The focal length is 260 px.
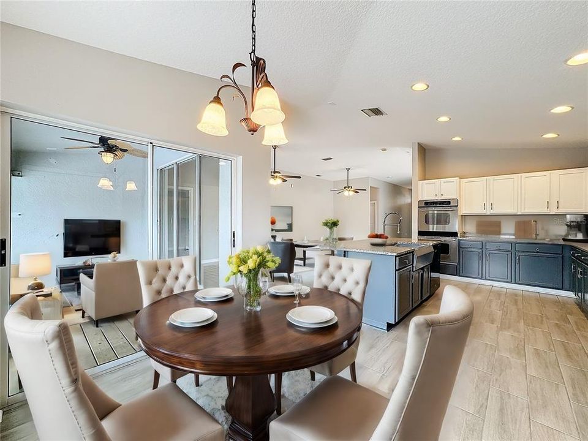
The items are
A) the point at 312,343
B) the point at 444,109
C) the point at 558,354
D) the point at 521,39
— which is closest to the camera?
the point at 312,343

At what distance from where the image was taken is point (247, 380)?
149 cm

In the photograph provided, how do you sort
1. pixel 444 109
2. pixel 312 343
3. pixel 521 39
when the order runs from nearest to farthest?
1. pixel 312 343
2. pixel 521 39
3. pixel 444 109

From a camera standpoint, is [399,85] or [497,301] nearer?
[399,85]

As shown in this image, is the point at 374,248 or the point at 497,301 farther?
the point at 497,301

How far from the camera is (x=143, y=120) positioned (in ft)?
8.21

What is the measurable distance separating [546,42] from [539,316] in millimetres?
3300

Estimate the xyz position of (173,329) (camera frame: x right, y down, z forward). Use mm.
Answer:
(-590, 533, 1280)

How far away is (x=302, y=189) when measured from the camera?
31.0 ft

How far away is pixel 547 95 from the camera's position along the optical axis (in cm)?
293

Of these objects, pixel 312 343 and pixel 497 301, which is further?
pixel 497 301

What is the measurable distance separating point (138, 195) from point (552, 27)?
12.4ft

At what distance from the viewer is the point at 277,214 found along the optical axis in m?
8.71

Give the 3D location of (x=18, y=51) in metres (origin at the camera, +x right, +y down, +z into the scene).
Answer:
(-1.98, -1.22, 1.88)

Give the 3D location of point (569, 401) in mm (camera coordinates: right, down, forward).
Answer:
(1995, 1311, 1893)

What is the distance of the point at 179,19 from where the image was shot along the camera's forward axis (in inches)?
79.0

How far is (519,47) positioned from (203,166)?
3363mm

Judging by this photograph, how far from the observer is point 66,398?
77cm

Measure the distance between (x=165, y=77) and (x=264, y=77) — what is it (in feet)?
5.53

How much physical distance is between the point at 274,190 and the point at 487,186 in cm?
565

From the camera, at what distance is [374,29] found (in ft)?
6.90

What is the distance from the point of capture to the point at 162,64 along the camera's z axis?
261 centimetres

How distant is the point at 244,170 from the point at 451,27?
2.52 m
